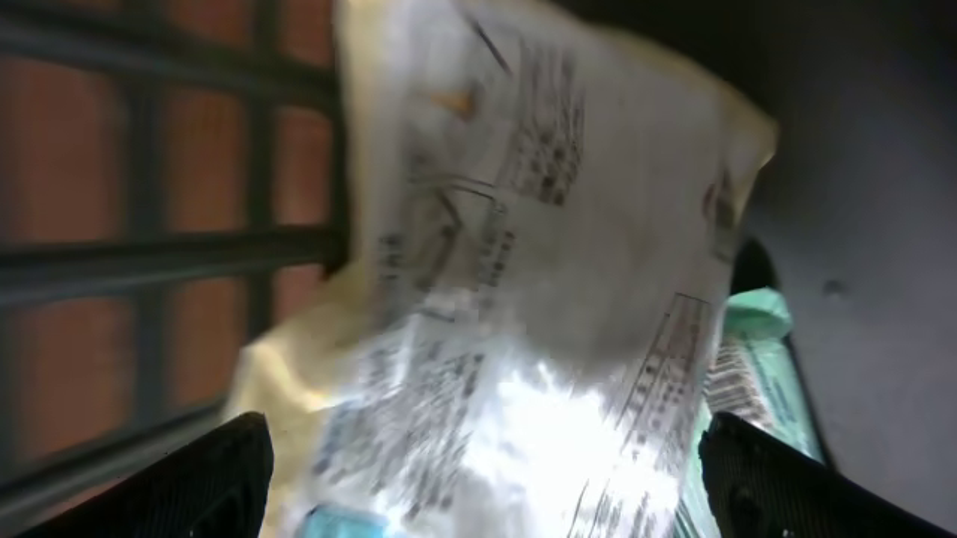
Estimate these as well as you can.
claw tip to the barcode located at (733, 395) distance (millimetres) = 98
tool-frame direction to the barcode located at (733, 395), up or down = down
